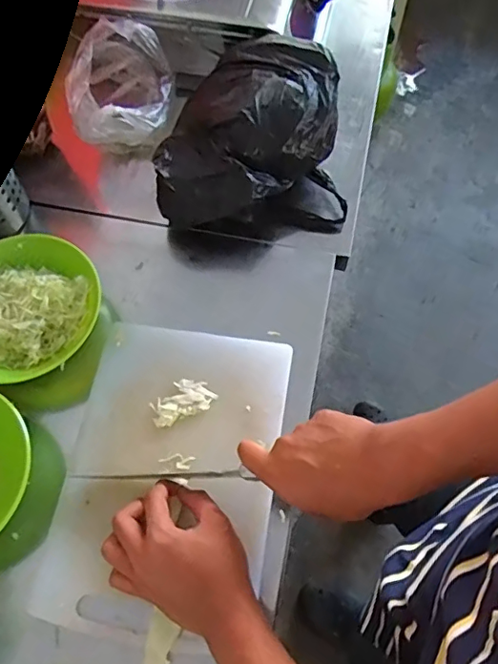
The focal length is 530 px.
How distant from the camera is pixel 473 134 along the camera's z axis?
1.70 metres

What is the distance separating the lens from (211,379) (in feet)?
1.88

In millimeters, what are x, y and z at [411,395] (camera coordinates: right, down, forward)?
(418, 163, 1372)

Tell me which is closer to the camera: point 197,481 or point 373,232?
point 197,481

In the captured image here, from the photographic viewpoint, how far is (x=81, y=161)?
76.4cm

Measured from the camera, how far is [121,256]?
2.135 ft

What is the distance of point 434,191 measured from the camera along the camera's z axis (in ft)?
5.32

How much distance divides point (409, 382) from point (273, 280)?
0.87 metres

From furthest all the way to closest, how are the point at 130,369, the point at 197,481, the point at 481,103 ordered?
the point at 481,103 → the point at 130,369 → the point at 197,481

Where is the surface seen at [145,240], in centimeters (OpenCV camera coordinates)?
(-12.9, -11.3, 66.3)

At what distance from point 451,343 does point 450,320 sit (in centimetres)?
6.9

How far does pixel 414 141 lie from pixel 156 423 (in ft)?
4.88

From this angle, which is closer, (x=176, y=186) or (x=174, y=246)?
(x=176, y=186)

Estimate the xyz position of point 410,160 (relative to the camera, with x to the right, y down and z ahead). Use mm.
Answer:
(506, -536, 1670)

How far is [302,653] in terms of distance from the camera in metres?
1.12

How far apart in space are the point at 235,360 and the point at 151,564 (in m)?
0.22

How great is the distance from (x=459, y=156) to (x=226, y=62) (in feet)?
4.12

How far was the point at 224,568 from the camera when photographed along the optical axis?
0.44 metres

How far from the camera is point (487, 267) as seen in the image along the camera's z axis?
1480mm

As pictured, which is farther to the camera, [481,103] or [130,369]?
[481,103]

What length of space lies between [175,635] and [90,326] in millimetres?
318

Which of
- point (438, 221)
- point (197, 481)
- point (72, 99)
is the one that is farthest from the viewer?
point (438, 221)

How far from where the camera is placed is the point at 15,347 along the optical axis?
56.8 centimetres
